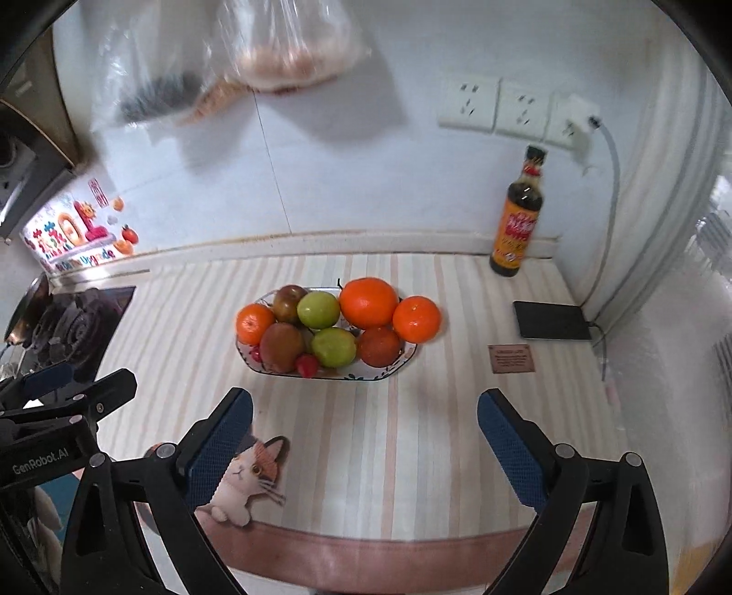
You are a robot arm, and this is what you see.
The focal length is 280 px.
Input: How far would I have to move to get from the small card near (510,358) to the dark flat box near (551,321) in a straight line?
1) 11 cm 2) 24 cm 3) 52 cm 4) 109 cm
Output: 1) 11 cm
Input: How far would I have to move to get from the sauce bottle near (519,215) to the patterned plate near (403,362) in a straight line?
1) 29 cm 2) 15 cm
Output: 1) 29 cm
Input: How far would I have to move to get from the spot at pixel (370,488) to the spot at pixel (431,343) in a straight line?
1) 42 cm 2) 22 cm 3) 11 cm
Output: 2) 22 cm
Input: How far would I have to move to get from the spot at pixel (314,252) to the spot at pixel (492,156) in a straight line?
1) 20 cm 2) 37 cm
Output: 2) 37 cm
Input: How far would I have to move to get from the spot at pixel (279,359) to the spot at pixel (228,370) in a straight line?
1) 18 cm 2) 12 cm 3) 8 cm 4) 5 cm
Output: 2) 12 cm
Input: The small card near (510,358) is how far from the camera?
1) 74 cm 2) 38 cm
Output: 2) 38 cm
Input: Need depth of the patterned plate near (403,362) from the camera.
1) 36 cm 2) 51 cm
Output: 1) 36 cm
